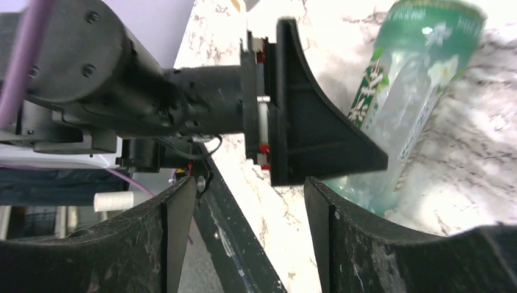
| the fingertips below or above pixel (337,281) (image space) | above |
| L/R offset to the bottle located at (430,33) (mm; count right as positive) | 107 |
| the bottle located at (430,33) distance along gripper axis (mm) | 67 |
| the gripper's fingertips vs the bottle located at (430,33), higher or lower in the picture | lower |
